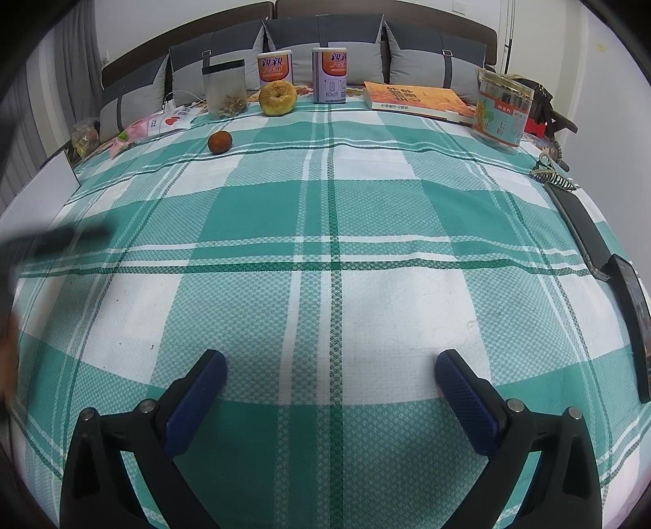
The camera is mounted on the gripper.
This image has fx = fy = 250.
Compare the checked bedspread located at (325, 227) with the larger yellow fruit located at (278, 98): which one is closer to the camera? the checked bedspread
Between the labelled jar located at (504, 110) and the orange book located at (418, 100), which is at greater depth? the orange book
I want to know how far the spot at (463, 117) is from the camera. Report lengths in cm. about 34.1 cm
